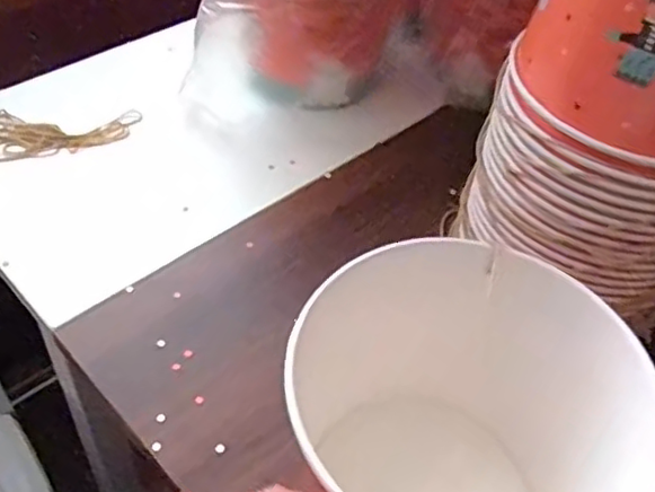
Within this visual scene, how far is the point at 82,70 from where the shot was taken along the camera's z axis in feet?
2.26

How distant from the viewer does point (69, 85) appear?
26.62 inches

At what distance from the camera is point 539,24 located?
409mm

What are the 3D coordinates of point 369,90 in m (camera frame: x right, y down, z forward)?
(0.041, -0.153, 0.680)

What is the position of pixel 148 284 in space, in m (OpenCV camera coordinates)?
(-0.131, 0.029, 0.499)

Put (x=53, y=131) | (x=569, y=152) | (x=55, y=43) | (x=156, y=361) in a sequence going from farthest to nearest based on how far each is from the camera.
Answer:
1. (x=55, y=43)
2. (x=53, y=131)
3. (x=156, y=361)
4. (x=569, y=152)

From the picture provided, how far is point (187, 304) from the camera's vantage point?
0.49m

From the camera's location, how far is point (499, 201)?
45.6cm

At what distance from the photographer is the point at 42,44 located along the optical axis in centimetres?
99.0

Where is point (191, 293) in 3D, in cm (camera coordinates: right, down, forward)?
(-9.9, 3.5, 49.6)

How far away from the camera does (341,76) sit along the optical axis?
62.9 centimetres

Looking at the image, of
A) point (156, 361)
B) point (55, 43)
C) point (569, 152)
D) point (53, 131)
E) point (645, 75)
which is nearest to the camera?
point (645, 75)

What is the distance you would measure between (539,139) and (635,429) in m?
0.18

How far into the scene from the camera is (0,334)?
3.702 feet

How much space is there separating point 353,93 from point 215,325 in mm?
291

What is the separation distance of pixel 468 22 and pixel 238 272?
0.31 meters

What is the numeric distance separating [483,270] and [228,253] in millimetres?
233

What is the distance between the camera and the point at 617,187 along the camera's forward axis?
0.39m

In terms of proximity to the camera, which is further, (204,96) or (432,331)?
(204,96)

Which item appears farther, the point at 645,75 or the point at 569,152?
the point at 569,152

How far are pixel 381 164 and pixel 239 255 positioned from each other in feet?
0.53

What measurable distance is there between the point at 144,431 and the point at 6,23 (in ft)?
2.42

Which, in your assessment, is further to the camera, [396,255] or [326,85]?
[326,85]
